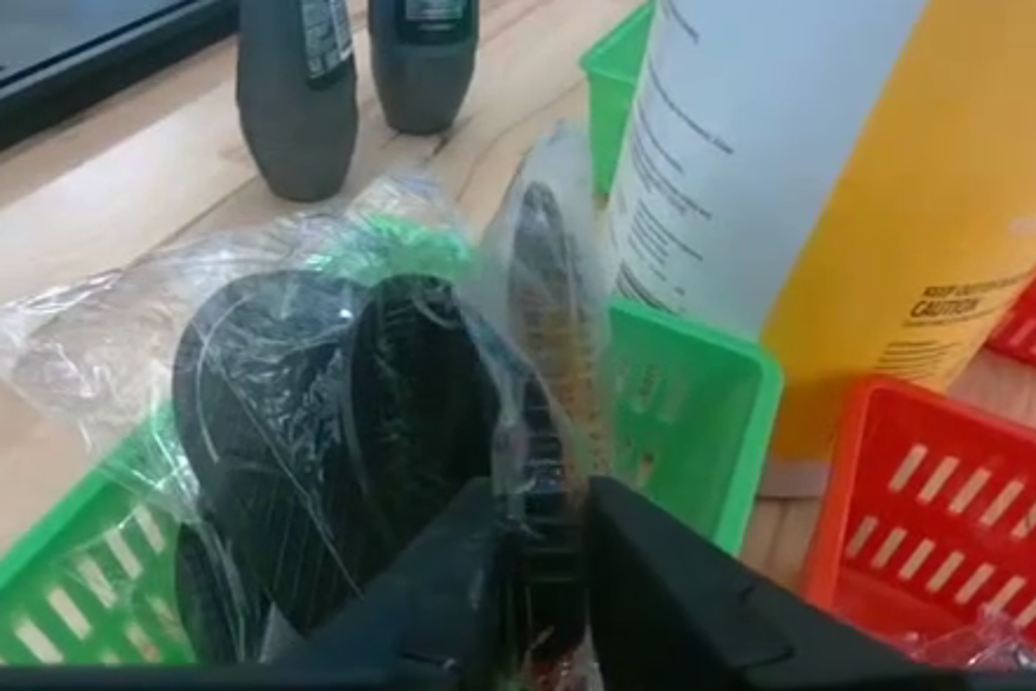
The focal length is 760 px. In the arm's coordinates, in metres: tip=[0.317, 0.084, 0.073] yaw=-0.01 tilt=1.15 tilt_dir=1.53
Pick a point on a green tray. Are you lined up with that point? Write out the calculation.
Green tray: at (616, 55)
Where the gripper would land if it went straight down: (554, 511)
Error right in the image ≈ 0.045 m
Error up in the image ≈ 0.239 m
Image right, in the arm's axes = (cos(yaw), sin(yaw)) = (cos(-0.01), sin(-0.01)) = (1.000, -0.010)
Image up, in the arm's axes = (-sin(yaw), cos(yaw)) = (0.010, 1.000)
Move = error right × image right + error up × image up = 0.045 × (1.000, -0.010) + 0.239 × (0.010, 1.000) = (0.047, 0.239) m
Target = tip + move = (0.317, 0.084) + (0.047, 0.239) = (0.364, 0.323) m
Distance to move = √(0.047² + 0.239²) = 0.244 m
Lined up (within 0.02 m)? 0.244 ≥ 0.02, so no
